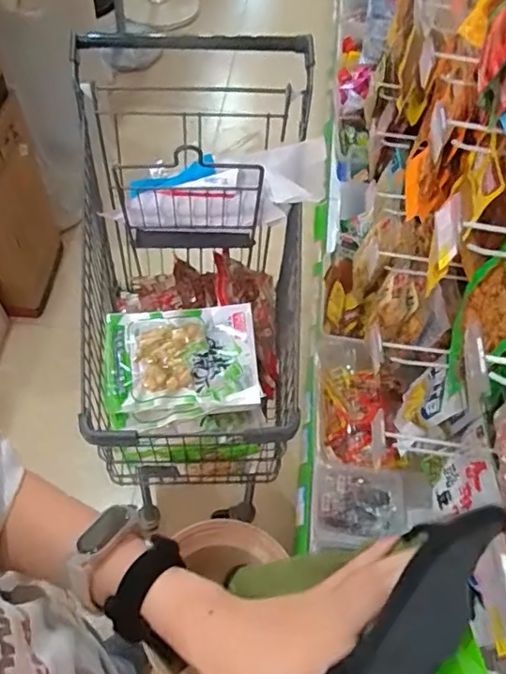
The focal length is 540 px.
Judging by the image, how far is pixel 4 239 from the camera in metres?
1.352

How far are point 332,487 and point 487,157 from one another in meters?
0.711

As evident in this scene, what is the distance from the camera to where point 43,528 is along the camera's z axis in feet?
1.227

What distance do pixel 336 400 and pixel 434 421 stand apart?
35.6 cm

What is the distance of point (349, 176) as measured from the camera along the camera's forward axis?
176.8cm

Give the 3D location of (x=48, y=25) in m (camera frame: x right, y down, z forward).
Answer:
(-0.508, -0.770, 1.311)

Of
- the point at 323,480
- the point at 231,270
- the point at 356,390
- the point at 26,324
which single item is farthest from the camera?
the point at 26,324

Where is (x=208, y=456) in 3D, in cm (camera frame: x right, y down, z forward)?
(-6.6, 17.6, 79.0)

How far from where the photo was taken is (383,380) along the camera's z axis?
1358mm

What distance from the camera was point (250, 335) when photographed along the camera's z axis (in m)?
0.943

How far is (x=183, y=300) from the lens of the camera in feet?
3.409

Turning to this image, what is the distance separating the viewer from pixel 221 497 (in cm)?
124.1

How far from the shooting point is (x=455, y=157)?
35.87 inches

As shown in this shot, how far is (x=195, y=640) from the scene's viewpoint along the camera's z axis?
31.9 cm

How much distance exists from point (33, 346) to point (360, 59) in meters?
1.580

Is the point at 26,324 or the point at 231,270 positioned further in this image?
the point at 26,324

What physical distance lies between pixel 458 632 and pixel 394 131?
1.311 metres

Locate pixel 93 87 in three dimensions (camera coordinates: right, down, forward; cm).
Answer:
(-29.4, -45.7, 97.6)

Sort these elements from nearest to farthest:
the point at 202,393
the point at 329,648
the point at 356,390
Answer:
the point at 329,648, the point at 202,393, the point at 356,390

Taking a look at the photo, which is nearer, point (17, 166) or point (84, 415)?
point (84, 415)

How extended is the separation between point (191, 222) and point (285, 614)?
0.772 meters

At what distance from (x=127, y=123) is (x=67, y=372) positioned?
0.784 metres

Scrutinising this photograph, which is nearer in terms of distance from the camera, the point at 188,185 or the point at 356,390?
the point at 188,185
